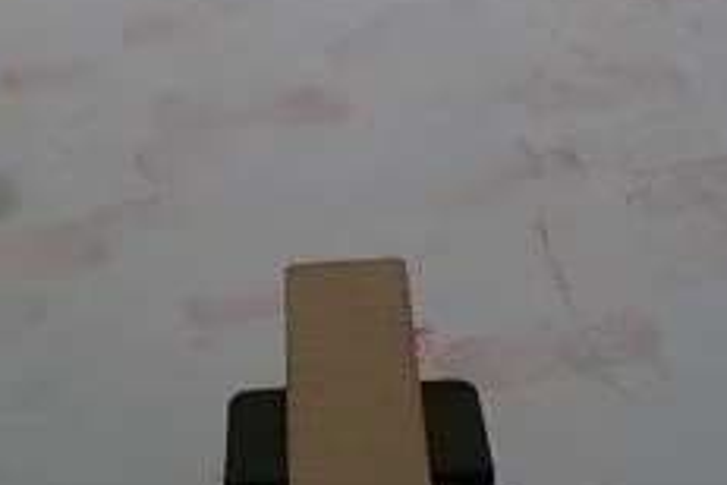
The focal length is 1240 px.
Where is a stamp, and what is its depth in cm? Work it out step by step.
Position in the image: (350, 417)
Opposite edges: (284, 466), (429, 459)
Size in pixels = sqrt((429 - 284)^2 + (466 - 459)^2) = 145 px
True size: about 1.8 cm
Depth = focal length * true size / size in pixels = 1240 * 1.8 / 145 = 15.4 cm
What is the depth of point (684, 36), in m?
0.305
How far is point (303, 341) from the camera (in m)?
0.171
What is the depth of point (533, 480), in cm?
21.1
